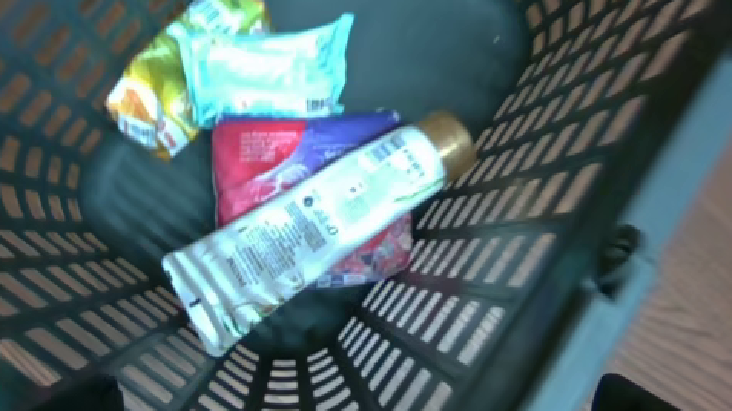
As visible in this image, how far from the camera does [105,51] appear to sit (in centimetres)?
30.7

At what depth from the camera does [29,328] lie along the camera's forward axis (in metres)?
0.194

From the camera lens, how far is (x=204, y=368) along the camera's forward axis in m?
0.274

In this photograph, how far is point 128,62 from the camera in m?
0.334

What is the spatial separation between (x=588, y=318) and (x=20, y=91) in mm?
295

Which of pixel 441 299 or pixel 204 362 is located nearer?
pixel 441 299

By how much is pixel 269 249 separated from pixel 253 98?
11.5cm

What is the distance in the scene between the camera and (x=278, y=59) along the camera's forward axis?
345 mm

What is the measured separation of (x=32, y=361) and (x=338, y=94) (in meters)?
0.282

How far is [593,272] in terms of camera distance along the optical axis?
0.528 feet

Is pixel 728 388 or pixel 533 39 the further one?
pixel 728 388

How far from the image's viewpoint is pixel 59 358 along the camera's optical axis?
191 mm

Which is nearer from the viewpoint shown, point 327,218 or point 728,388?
point 327,218

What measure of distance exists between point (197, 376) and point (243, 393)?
0.032 meters

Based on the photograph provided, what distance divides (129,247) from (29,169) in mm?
94

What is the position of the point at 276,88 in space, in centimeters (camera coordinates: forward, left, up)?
(35.7, 6.4, 8.3)

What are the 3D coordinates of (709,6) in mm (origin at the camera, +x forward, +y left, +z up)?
(212, -141, 82)

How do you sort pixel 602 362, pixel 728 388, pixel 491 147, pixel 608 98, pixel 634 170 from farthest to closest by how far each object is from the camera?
pixel 728 388 → pixel 491 147 → pixel 608 98 → pixel 634 170 → pixel 602 362

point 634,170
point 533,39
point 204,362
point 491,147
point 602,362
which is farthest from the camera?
point 533,39

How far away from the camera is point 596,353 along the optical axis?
0.151 metres

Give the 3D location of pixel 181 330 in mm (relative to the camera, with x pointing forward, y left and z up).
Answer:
(305, 116, -78)

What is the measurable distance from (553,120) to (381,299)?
156mm

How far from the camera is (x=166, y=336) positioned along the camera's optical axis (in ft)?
0.914
